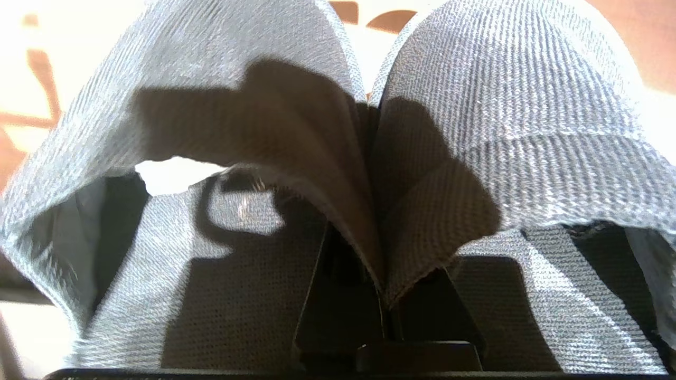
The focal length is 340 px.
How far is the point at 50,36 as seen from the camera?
430 millimetres

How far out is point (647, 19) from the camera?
1.341 ft

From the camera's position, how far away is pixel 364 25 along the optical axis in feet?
1.368

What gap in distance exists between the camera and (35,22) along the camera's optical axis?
0.425 meters

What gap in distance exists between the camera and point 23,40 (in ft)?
1.421

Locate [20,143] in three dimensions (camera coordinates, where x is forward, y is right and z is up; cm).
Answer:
(47.6, -45.0, 6.6)

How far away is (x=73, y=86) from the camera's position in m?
0.449

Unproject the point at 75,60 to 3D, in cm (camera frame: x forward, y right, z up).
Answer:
(43.9, -34.5, 16.9)

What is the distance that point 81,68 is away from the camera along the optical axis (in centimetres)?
44.3

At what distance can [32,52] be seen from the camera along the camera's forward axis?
0.437 m

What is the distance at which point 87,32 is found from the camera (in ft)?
1.404

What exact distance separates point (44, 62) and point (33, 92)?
0.154 feet

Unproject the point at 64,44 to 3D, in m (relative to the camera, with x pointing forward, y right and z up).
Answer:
(0.433, -0.354, 0.187)
